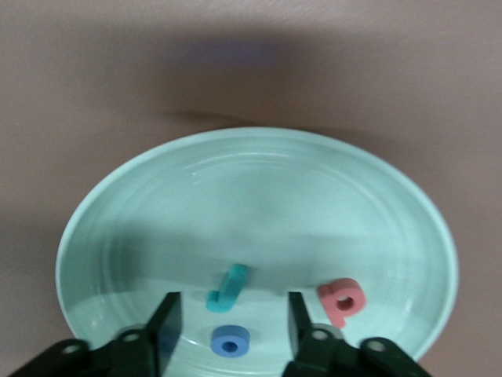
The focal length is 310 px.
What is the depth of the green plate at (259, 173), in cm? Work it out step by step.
Actual span ≈ 17.7 cm
Edge pixels: (58, 252), (456, 252)
Span in pixels = 456 − 58 = 398 px
Distance from the camera = focal length × actual span ÷ span in pixels = 310 × 17.7 ÷ 398 = 13.8 cm
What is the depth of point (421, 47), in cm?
12.0
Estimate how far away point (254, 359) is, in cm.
19.8
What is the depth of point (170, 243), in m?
0.153
